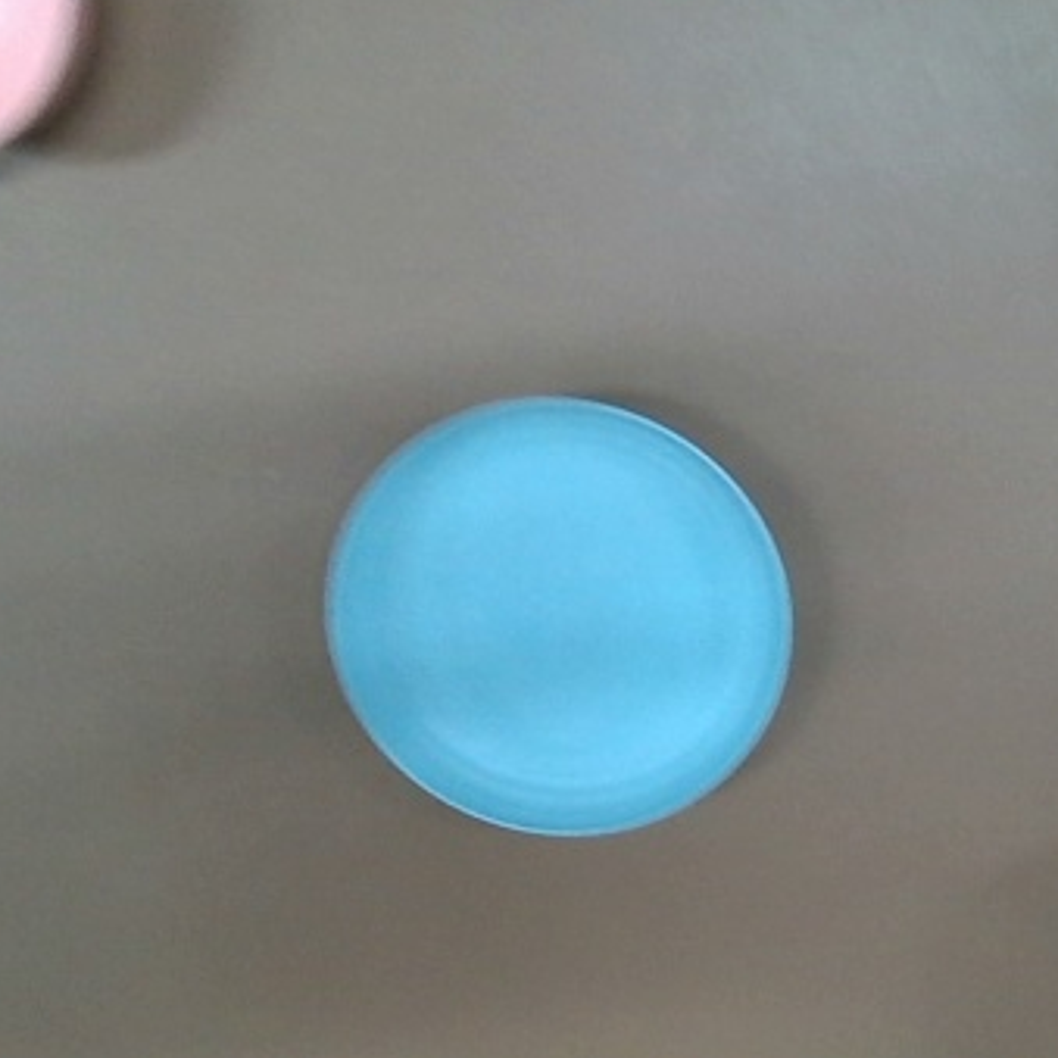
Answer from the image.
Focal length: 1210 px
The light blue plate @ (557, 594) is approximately 21 centimeters in width.
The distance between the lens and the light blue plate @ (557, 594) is 54 centimeters.
